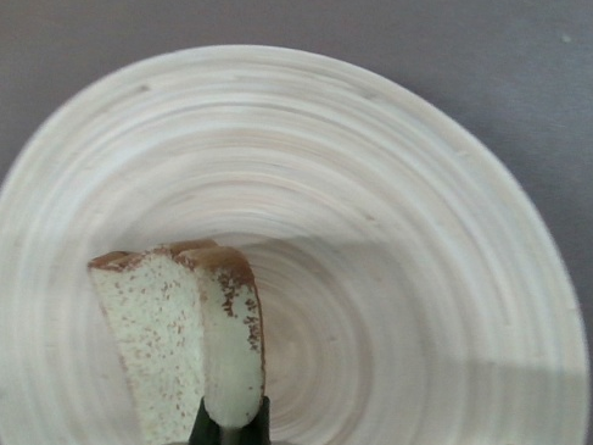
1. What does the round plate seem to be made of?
It seems to be made of wood or bamboo with a pale, whitish finish.
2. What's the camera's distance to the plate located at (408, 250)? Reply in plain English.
210 mm, roughly.
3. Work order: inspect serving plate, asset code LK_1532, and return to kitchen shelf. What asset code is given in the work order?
LK_1532
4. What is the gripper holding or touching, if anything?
It appears to be holding or touching a pale, bread-like slice with a brown edge.
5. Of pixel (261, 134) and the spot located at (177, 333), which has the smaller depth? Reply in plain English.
the spot located at (177, 333)
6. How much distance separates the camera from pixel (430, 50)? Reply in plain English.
I'd say 225 mm.
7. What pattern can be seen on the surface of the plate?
The plate has a pattern of concentric rings.
